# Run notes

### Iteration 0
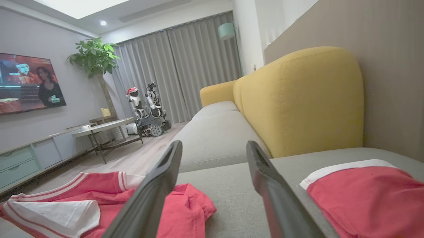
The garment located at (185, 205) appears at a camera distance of 28 cm.
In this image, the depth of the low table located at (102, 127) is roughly 202 cm.

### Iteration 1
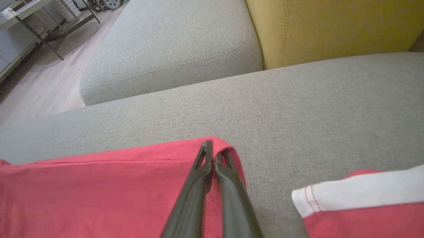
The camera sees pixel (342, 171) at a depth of 15 cm.
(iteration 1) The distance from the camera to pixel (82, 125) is 31 cm.
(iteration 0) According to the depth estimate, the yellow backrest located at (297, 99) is 54 cm from the camera.
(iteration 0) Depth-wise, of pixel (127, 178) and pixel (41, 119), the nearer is pixel (127, 178).
